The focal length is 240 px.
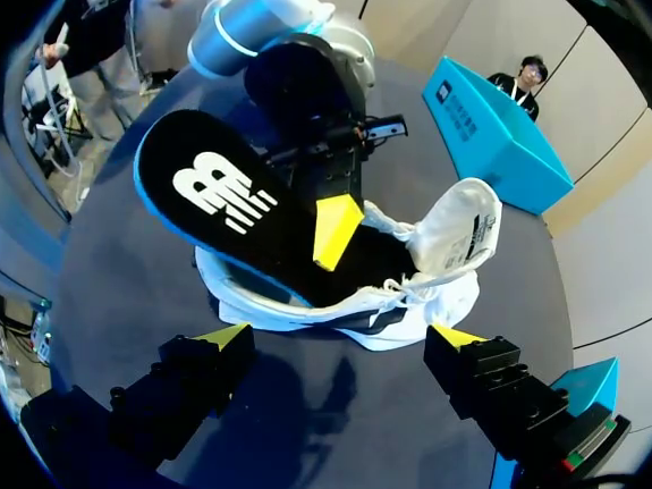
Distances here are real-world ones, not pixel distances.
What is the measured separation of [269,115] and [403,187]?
0.809 ft

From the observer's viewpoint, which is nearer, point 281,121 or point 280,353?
point 281,121

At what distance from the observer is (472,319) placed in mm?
272

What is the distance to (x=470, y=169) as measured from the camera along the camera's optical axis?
0.366 m

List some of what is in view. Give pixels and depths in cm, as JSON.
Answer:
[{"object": "insole", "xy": [236, 204], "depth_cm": 9.5}]

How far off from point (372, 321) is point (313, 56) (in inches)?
7.99

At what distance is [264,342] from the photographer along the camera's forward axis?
216 millimetres

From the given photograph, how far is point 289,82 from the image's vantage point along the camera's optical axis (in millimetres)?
133

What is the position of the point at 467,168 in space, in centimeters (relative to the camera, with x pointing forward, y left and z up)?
(37.2, -26.2, 14.1)

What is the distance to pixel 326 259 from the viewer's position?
0.118 meters

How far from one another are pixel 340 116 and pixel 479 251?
0.129m

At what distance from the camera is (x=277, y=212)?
0.116 metres

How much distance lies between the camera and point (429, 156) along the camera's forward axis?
1.317 ft

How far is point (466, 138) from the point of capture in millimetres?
371

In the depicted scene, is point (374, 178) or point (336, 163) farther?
point (374, 178)

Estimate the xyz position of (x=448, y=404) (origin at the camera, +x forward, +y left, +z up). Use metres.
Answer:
(0.215, -0.145, -0.197)

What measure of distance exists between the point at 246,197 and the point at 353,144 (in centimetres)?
8.6

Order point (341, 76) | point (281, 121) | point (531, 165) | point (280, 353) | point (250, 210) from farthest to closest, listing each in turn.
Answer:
point (531, 165), point (280, 353), point (281, 121), point (341, 76), point (250, 210)
